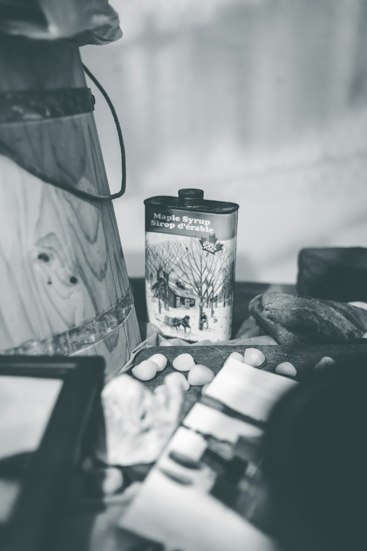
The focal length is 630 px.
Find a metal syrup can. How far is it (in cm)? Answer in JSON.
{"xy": [190, 264], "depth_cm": 70.1}
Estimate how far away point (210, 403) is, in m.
0.549
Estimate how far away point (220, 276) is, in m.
0.693
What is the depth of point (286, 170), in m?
0.918
